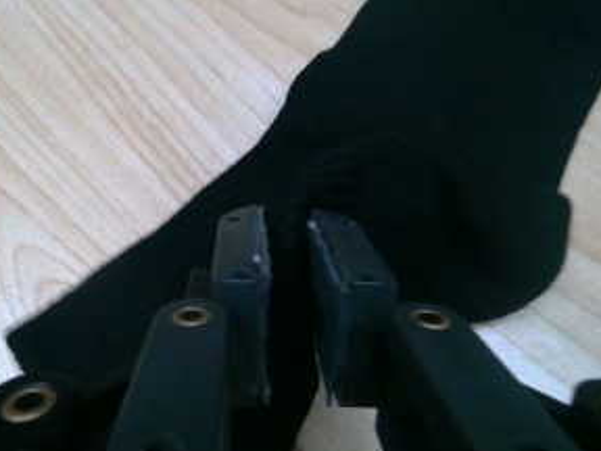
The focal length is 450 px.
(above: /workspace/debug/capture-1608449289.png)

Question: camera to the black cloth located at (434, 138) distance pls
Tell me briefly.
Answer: 13.4 cm or so.

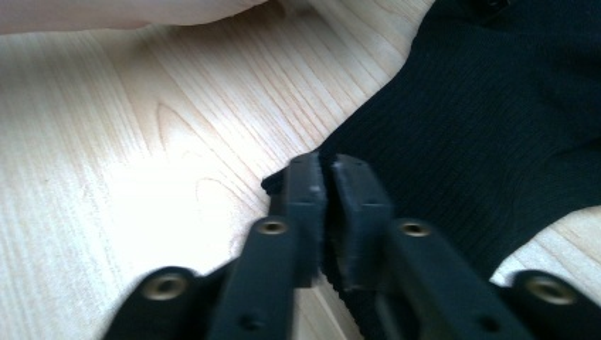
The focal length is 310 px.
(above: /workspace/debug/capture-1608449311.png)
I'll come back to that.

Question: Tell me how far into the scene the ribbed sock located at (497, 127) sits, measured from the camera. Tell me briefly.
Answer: Around 12.0 cm.

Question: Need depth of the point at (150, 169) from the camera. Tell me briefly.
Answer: The point at (150, 169) sits about 13.2 cm away.

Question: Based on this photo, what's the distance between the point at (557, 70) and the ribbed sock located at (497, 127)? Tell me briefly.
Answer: I get 5.0 cm.

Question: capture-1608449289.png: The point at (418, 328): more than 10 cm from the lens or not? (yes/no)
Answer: no

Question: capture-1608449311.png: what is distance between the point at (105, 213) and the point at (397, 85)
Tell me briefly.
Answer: That's roughly 13.4 cm.

